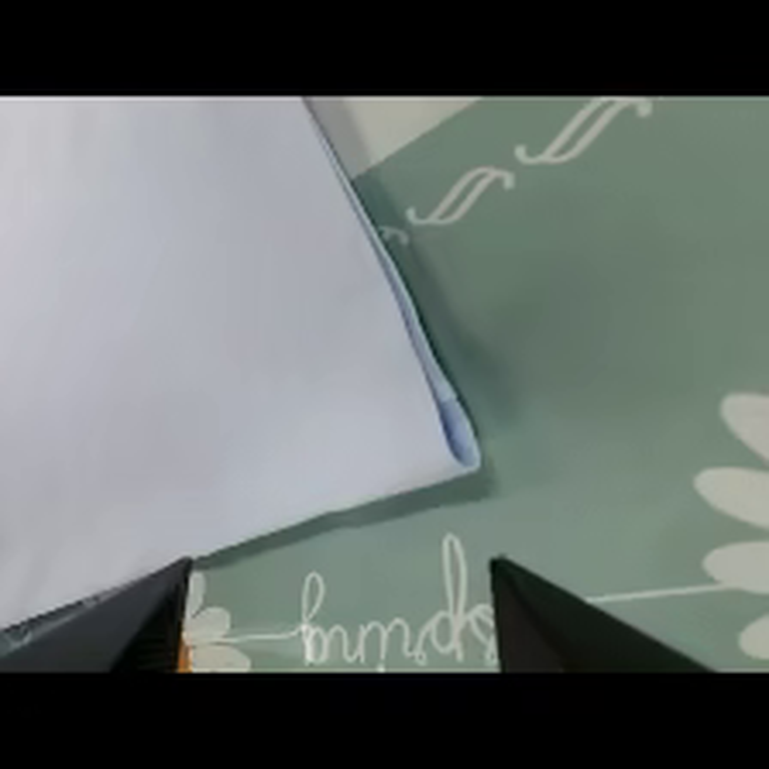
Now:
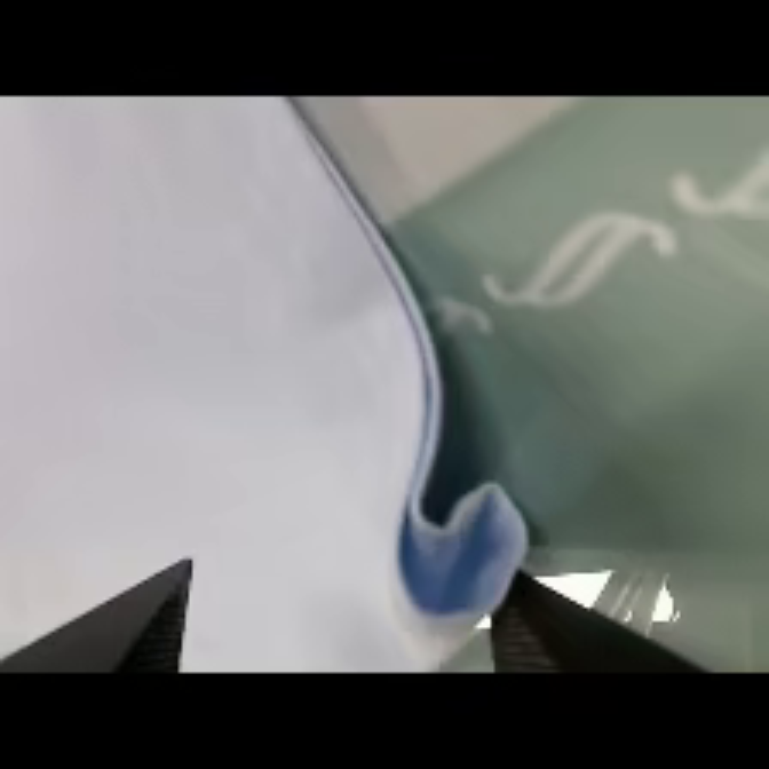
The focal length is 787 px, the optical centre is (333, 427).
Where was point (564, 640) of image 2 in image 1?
on the gripper
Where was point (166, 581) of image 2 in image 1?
on the gripper
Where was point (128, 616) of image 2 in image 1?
on the gripper
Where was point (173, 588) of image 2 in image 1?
on the gripper
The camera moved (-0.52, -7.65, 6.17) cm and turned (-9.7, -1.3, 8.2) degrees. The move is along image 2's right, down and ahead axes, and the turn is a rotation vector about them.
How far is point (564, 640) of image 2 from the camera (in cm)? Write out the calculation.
Match in image 1: it moves with the camera, so can't triangulate
Depth by eye ≈ 14.9 cm
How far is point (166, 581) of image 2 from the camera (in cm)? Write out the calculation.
Match in image 1: it moves with the camera, so can't triangulate
Depth by eye ≈ 17.6 cm
